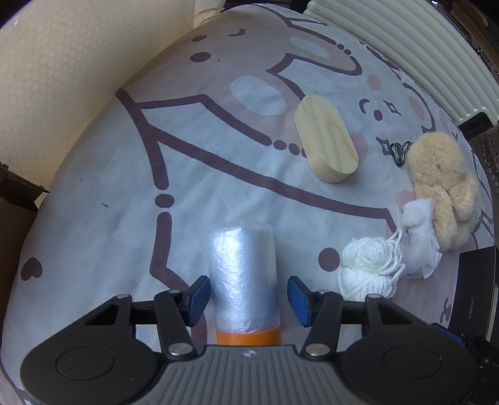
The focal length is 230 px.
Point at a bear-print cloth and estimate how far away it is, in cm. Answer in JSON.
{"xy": [196, 144], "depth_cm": 19.1}
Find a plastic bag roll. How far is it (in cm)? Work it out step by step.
Position in the image: (241, 249)
Edge pixels: (211, 286), (276, 281)
Size in the image = sqrt((276 - 211)^2 + (286 - 281)^2) = 65 px
Physical size: about 4.1 cm
Depth = focal length * physical size / size in the image = 230 * 4.1 / 65 = 14.5 cm
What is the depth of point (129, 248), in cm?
16.2
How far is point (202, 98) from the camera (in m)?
0.20
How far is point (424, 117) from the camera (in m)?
0.30
